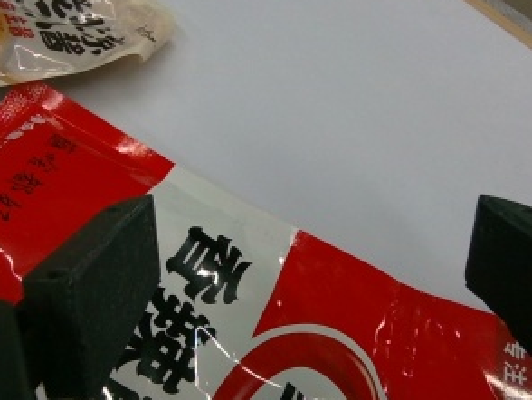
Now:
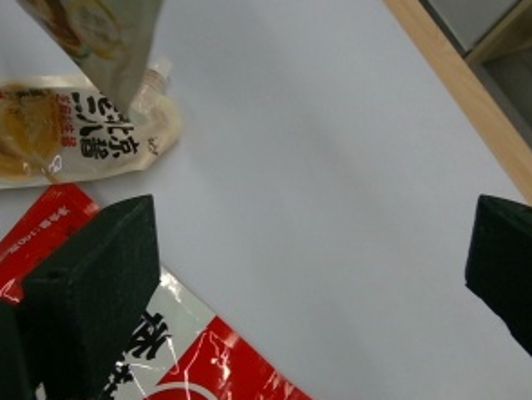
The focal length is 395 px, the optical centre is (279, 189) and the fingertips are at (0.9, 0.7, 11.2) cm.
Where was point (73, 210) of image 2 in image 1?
[53, 117]
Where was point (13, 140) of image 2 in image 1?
out of view
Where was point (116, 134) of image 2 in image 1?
[89, 32]
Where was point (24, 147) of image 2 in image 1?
out of view
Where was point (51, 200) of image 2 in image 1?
[14, 109]
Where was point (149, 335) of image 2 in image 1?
[218, 267]
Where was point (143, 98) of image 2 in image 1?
out of view
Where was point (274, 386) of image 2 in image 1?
[397, 298]
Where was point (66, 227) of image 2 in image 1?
[47, 136]
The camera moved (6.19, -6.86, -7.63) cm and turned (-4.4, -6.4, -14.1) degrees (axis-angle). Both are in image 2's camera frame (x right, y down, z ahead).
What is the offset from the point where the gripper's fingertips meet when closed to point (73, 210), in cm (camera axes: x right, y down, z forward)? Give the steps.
Match in image 1: (53, 117)
Lens distortion: small
Corrected for the turn = (53, 117) rotated by (4.4, 6.4, 14.1) degrees = (130, 44)
Parallax in y = 44 − 210 = -166 px
Pixels from centre = 44 − 189 = -145 px
Depth = (focal length × move down − pixels from centre × move ahead) ÷ parallax = (395 × (-6.86) − (-145) × (-7.63)) ÷ (-166) = (-2709.7 − 1106.35) ÷ (-166) = -3816.05 ÷ (-166) = 23.0 cm
Right of the camera = (x − centre x) × depth ÷ focal length = (73 − 279) × 23.0 ÷ 395 = -12.0 cm
Down from the camera = (y − centre y) × depth ÷ focal length = (210 − 189) × 23.0 ÷ 395 = 1.2 cm
Offset = (right, down, depth) − fingertips = (-12.0, 1.2, 23.0) − (0.9, 0.7, 11.2) = (-12.9, 0.5, 11.8) cm
Between the fingers? no
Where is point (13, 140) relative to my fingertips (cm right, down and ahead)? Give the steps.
Match in image 1: out of view, so can't triangulate
Depth by eye ≈ 22.4 cm
Right of the camera ≈ -15.3 cm
Down from the camera ≈ -2.8 cm
Offset = (right, down, depth) − fingertips = (-15.3, -2.8, 22.4) − (0.9, 0.7, 11.2) = (-16.2, -3.5, 11.2) cm
Between the fingers? no
